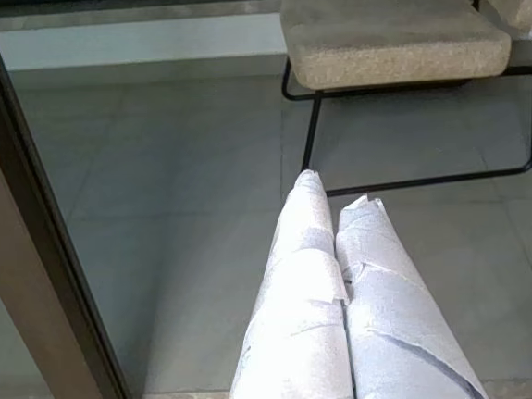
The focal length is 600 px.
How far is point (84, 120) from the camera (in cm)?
203.6
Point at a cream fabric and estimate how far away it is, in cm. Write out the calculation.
Pixel: (385, 28)
Edge pixels: (284, 34), (485, 19)
Span in pixels = sqrt((485 - 284)^2 + (34 - 19)^2) = 202 px
Actual span ≈ 52.0 cm
Distance = focal length * actual span / span in pixels = 600 * 52.0 / 202 = 154.5 cm
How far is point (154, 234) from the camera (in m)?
1.612
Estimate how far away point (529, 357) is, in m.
1.261
